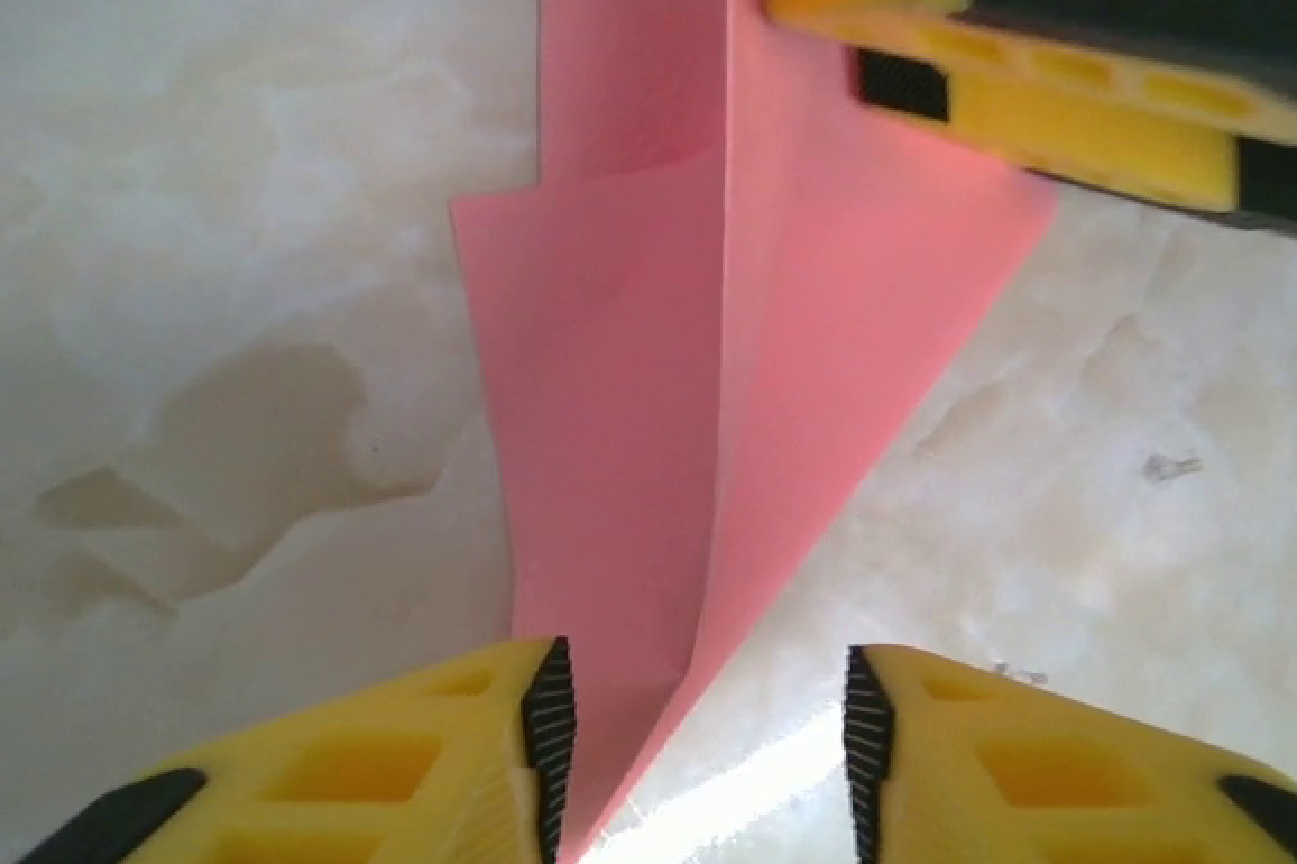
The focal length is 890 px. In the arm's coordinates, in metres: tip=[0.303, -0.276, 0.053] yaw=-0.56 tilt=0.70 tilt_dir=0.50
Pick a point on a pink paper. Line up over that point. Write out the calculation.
Pink paper: at (746, 265)
Where the gripper would land: (609, 630)
Error right in the image ≈ 0.020 m
Error up in the image ≈ 0.056 m
Image right, in the arm's axes = (cos(yaw), sin(yaw)) = (cos(-0.56), sin(-0.56)) = (0.847, -0.531)
Image up, in the arm's axes = (-sin(yaw), cos(yaw)) = (0.531, 0.847)
Move = error right * image right + error up * image up = 0.020 * (0.847, -0.531) + 0.056 * (0.531, 0.847) = (0.047, 0.037) m
New position = tip + move = (0.303, -0.276) + (0.047, 0.037) = (0.350, -0.239) m
Length of the move = sqrt(0.047^2 + 0.037^2) = 0.060 m
Already lined up (within 0.02 m)? 0.060 >= 0.02, so no
